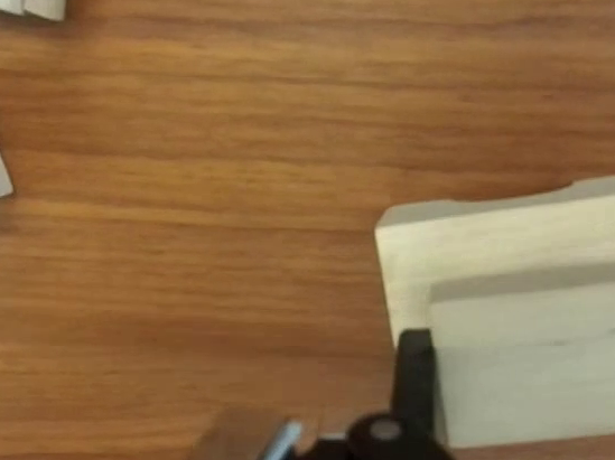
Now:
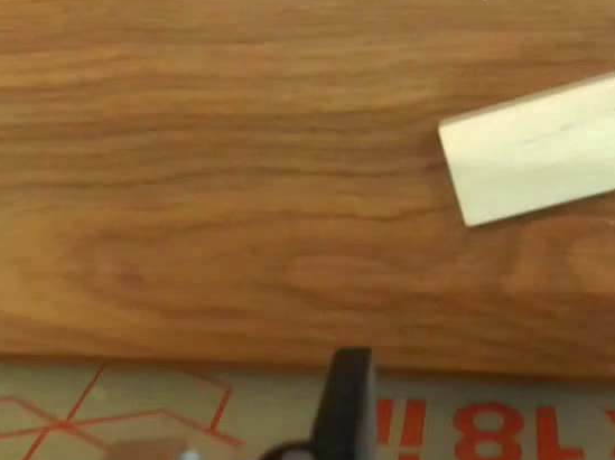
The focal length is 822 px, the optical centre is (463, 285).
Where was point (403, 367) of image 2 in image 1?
out of view
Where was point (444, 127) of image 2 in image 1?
out of view
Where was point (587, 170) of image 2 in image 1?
out of view
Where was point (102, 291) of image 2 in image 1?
out of view
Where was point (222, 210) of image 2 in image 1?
out of view
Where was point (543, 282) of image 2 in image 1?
out of view
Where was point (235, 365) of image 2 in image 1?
out of view
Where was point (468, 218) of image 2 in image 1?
out of view
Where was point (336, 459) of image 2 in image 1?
on the gripper
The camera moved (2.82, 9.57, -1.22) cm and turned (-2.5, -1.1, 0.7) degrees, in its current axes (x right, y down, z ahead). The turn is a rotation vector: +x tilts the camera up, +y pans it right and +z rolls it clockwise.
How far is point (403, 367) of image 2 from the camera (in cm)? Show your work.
In image 1: out of view, so can't triangulate
Estimated depth ~ 26.9 cm
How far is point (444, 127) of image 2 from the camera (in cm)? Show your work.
In image 1: out of view, so can't triangulate
Estimated depth ~ 23.0 cm
